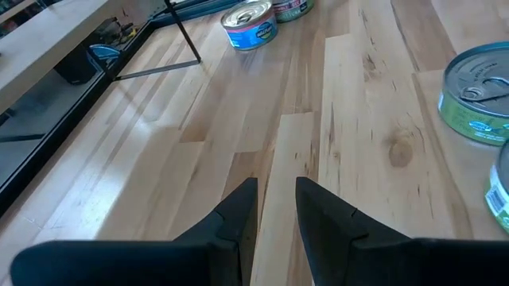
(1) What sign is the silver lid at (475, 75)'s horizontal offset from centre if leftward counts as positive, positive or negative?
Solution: negative
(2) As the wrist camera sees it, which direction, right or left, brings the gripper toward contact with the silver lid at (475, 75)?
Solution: right
